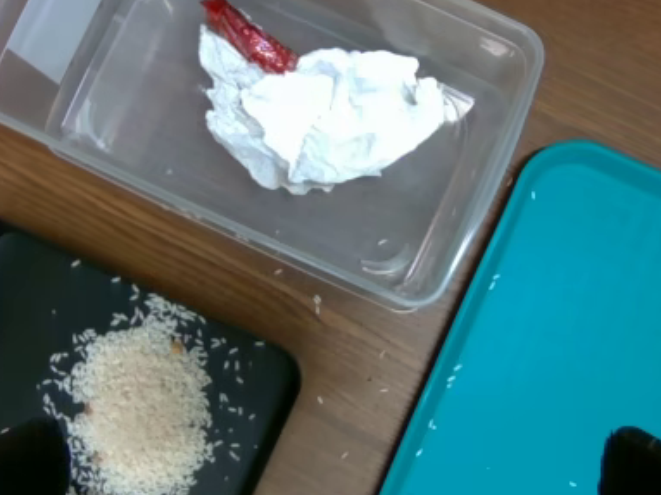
Alignment to the red wrapper, two components please: lateral and vertical. Answer in a sentence. Answer: 5.4 cm to the left and 2.7 cm up should do it.
Left/right offset of the black tray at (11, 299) with respect to the end effector? Tell me briefly. Answer: About 24.7 cm to the left, I think.
How far must I push the gripper forward so the fingertips line up with the black tray? Tell me briefly. Answer: Looks like 29.2 cm.
